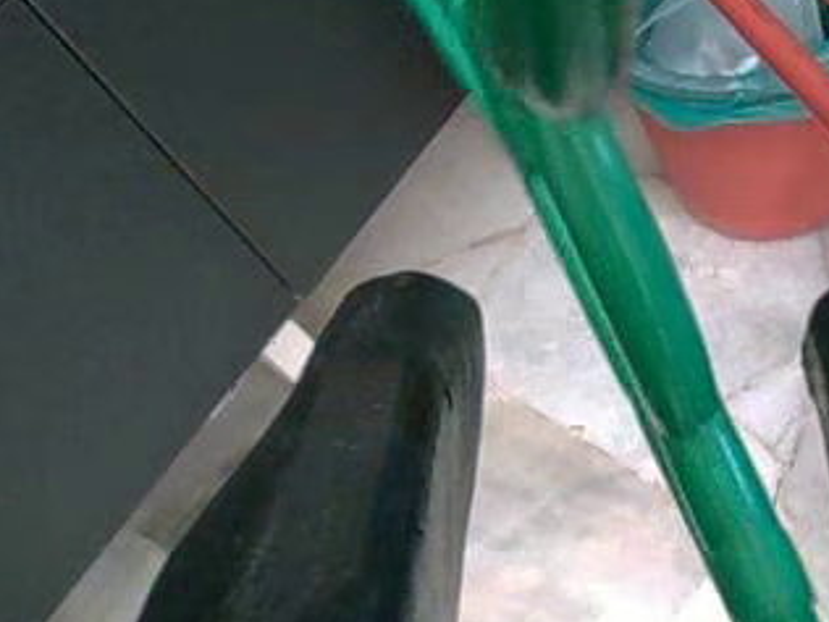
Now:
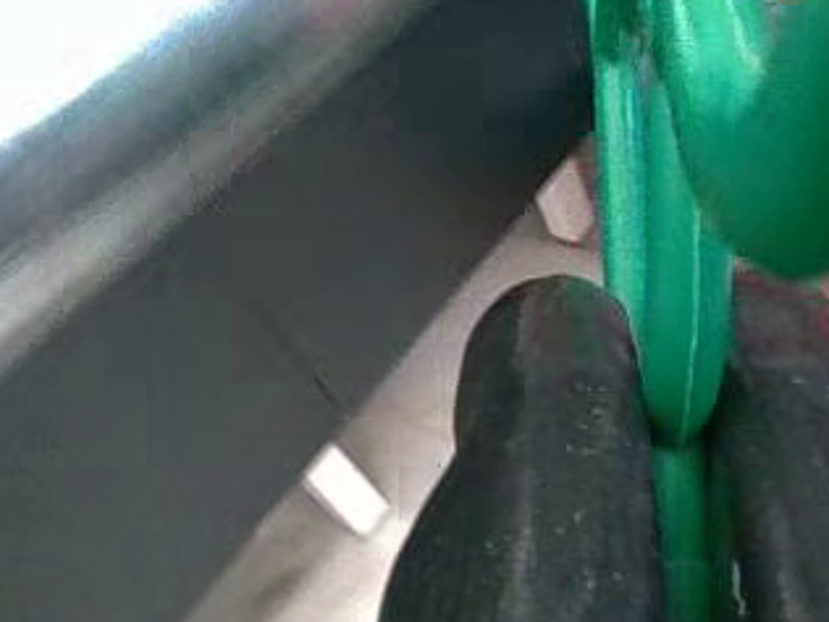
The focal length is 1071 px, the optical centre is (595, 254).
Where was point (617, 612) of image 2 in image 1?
on the gripper
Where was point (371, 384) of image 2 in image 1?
[326, 261]
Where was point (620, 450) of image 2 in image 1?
on the gripper
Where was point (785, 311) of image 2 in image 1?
on the gripper
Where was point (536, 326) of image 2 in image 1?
on the gripper
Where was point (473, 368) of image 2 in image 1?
on the gripper
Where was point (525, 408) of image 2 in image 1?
on the gripper
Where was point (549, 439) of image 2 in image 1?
on the gripper
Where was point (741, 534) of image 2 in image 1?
on the gripper
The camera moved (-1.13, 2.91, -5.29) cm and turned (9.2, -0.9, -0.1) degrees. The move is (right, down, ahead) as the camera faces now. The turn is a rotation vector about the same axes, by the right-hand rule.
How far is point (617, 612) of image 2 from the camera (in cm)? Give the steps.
In image 1: it moves with the camera, so can't triangulate
Depth ~ 5.9 cm
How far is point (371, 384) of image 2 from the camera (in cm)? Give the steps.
In image 1: (326, 261)
Lens distortion: small
Corrected for the turn = (326, 261) rotated by (-9.2, 0.9, 0.1) degrees = (340, 434)
Parallax in y = 434 - 384 = 50 px
Pixels from centre = 434 - 254 = 180 px
Depth = (focal length * move down - pixels from centre * move ahead) / parallax = (1071 * 2.91 - 180 * (-5.29)) / 50 = (3116.61 - (-952.2)) / 50 = 4068.81 / 50 = 81.4 cm
